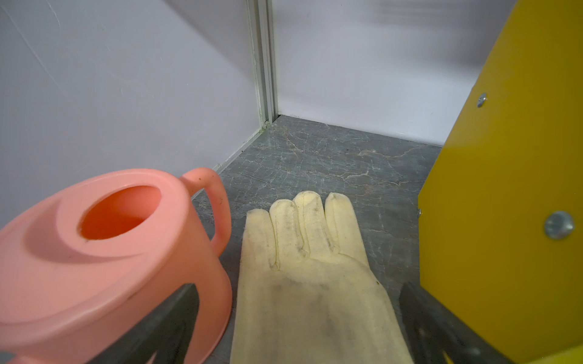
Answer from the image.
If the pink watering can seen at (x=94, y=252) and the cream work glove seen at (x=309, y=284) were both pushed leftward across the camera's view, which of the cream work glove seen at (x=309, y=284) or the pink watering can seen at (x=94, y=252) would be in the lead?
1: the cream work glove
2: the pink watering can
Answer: 2
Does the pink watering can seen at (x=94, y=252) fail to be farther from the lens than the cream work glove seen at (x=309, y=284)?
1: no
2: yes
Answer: 2
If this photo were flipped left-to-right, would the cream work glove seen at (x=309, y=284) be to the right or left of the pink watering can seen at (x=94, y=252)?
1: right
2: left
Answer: 2
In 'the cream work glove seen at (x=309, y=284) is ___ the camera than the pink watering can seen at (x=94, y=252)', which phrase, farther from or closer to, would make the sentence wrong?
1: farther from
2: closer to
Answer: 2
